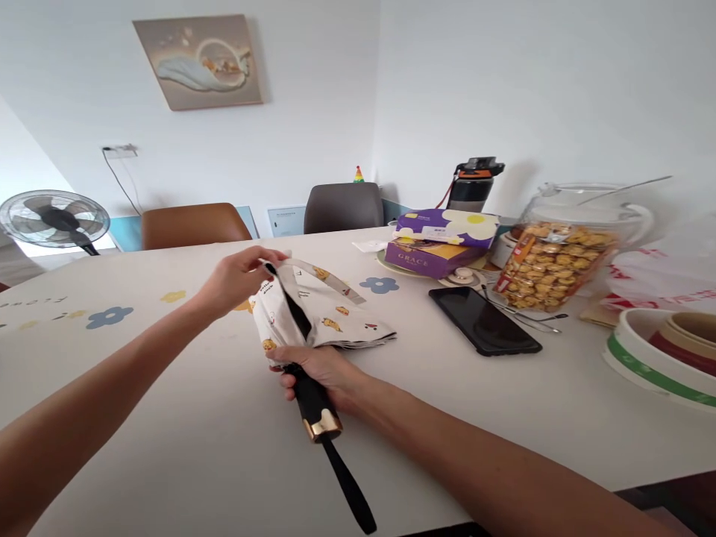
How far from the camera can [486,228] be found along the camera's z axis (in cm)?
47.2

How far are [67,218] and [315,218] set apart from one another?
143.2 centimetres

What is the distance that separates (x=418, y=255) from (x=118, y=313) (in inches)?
24.73

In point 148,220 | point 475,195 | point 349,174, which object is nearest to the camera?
point 475,195

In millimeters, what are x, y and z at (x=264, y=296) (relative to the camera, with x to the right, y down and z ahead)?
(-151, 61, 352)

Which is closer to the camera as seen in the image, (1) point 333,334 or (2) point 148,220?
(1) point 333,334

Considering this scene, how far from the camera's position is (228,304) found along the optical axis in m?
0.220

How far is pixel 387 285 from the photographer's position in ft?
1.673

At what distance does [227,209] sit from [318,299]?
2.760 ft

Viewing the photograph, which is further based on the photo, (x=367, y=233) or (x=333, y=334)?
(x=367, y=233)

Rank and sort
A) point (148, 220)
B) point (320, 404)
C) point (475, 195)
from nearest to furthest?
point (320, 404) → point (475, 195) → point (148, 220)

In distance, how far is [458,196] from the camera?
65.6 centimetres

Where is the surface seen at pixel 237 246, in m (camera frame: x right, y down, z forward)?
(-0.406, -0.098, 0.721)

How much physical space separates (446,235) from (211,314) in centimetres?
45.3

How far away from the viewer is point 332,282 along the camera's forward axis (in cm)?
32.8

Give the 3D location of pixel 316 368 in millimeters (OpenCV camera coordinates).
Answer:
(-44, 139, 238)

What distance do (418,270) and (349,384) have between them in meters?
0.343

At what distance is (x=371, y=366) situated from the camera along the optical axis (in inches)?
12.22

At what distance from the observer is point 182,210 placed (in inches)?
32.65

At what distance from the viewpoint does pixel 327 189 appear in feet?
4.169

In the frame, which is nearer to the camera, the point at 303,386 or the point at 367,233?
the point at 303,386

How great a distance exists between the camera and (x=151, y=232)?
77.5cm

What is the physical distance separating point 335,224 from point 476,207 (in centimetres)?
79.9
